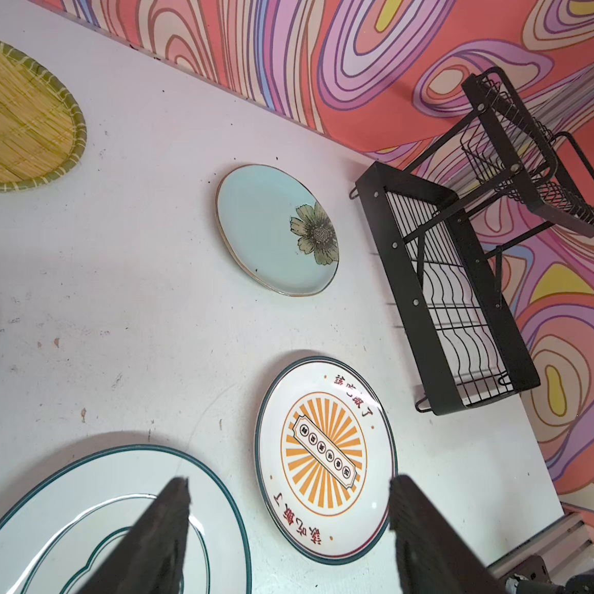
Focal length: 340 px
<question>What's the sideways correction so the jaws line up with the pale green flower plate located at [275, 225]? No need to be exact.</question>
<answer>Left: 20 mm</answer>
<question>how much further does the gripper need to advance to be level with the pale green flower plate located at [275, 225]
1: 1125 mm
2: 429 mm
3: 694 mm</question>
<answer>2</answer>
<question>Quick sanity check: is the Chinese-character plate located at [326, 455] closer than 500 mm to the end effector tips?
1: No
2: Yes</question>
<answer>2</answer>
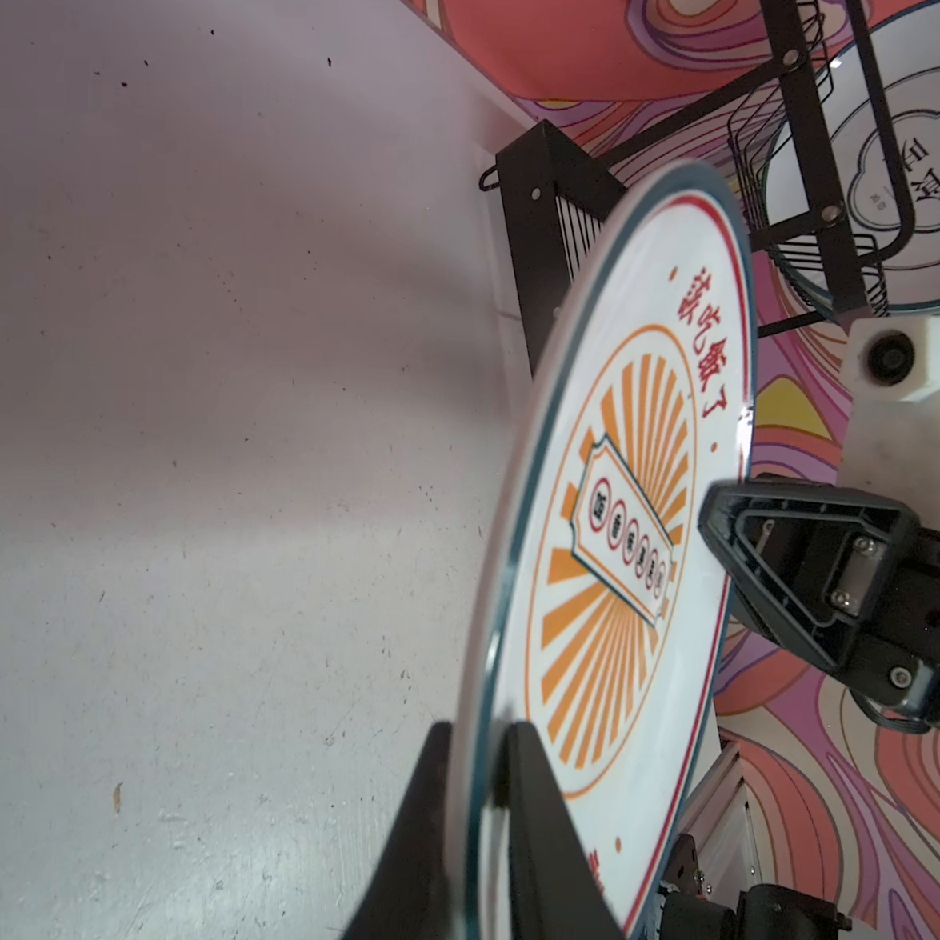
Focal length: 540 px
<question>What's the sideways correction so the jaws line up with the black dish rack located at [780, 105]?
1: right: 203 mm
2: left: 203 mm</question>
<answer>1</answer>
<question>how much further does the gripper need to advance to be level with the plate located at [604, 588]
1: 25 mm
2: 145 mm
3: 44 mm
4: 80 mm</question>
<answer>3</answer>
